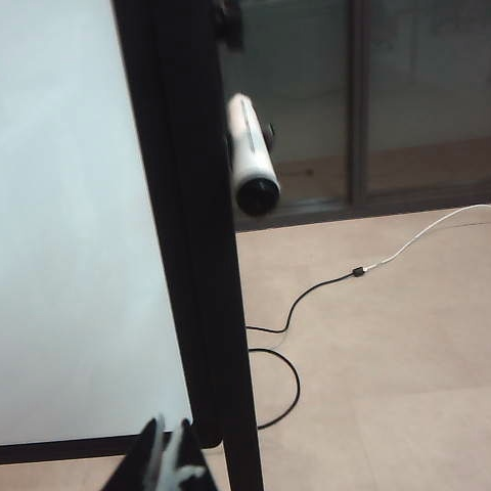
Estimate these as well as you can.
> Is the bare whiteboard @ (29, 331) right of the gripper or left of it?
Left
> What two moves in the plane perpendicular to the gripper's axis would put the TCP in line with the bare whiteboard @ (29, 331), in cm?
Left: 9.0 cm / down: 8.4 cm
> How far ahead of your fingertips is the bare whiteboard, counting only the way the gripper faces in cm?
11.9 cm
